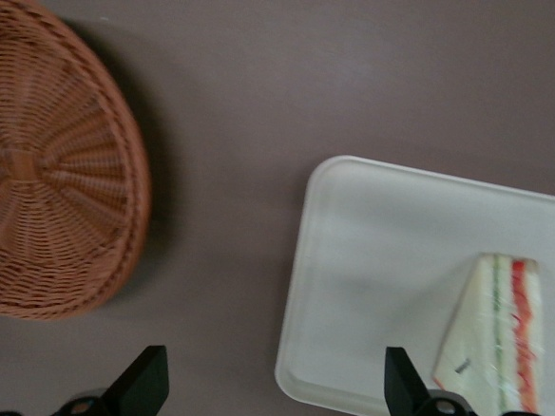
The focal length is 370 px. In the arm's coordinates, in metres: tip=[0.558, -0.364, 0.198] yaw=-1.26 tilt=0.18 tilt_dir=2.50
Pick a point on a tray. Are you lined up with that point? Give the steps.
Tray: at (393, 236)
Where the gripper would land: (322, 233)
Error right in the image ≈ 0.066 m
Error up in the image ≈ -0.001 m
Image right, in the arm's axes = (cos(yaw), sin(yaw)) = (cos(-1.26), sin(-1.26)) = (0.306, -0.952)
Image up, in the arm's axes = (-sin(yaw), cos(yaw)) = (0.952, 0.306)
Move = error right · image right + error up · image up = 0.066 · (0.306, -0.952) + (-0.001) · (0.952, 0.306) = (0.019, -0.063) m
New position = tip + move = (0.558, -0.364) + (0.019, -0.063) = (0.577, -0.427) m
Distance to move = √(0.019² + (-0.063)²) = 0.066 m
Lined up (within 0.02 m)? 0.066 ≥ 0.02, so no
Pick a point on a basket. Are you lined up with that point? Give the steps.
Basket: at (74, 179)
Where the gripper would land: (322, 233)
Error right in the image ≈ -0.238 m
Error up in the image ≈ 0.051 m
Image right, in the arm's axes = (cos(yaw), sin(yaw)) = (cos(-1.26), sin(-1.26)) = (0.306, -0.952)
Image up, in the arm's axes = (-sin(yaw), cos(yaw)) = (0.952, 0.306)
Move = error right · image right + error up · image up = -0.238 · (0.306, -0.952) + 0.051 · (0.952, 0.306) = (-0.024, 0.242) m
New position = tip + move = (0.558, -0.364) + (-0.024, 0.242) = (0.534, -0.122) m
Distance to move = √((-0.024)² + 0.242²) = 0.243 m
Lined up (within 0.02 m)? 0.243 ≥ 0.02, so no
